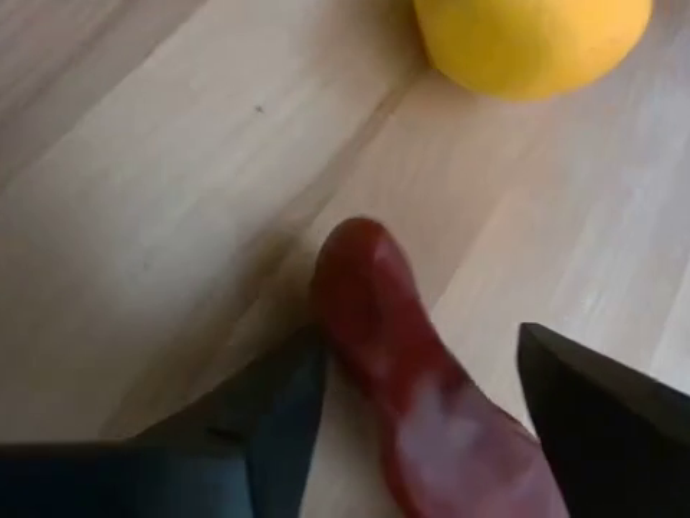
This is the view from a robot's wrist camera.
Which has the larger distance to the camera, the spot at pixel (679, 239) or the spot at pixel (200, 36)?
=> spot at pixel (679, 239)
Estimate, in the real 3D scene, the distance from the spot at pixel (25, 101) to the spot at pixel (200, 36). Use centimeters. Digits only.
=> 3.3
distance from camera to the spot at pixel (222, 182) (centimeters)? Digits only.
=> 9.8
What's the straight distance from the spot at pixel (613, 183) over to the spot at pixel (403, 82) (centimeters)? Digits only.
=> 11.7
